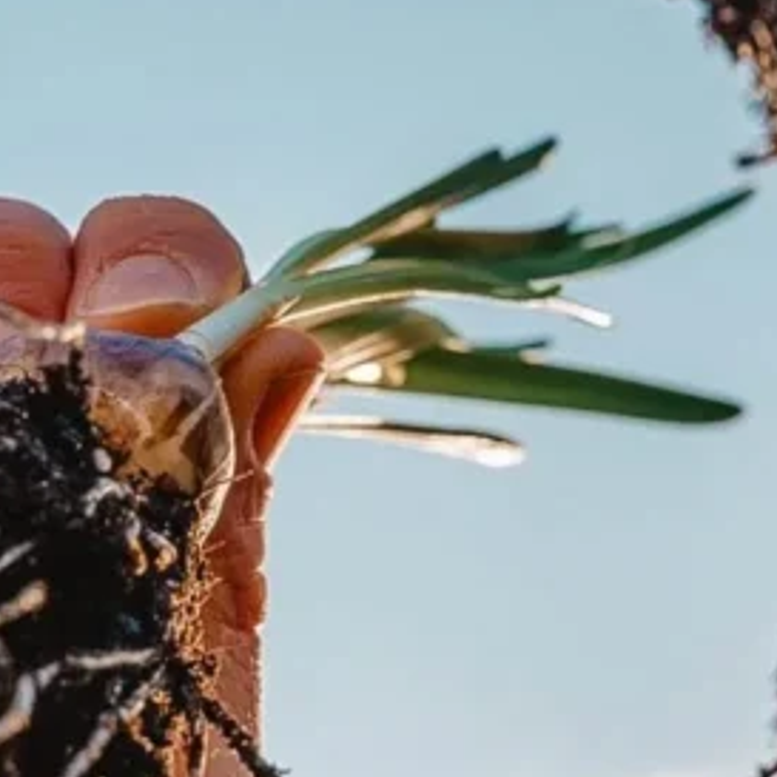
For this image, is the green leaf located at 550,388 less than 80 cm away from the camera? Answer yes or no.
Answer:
Yes
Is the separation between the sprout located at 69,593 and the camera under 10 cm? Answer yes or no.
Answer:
No
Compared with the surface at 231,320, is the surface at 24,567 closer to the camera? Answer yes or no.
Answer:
Yes
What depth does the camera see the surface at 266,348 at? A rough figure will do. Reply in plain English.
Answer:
Seen from the camera, the surface at 266,348 lies at a depth of 42 cm.
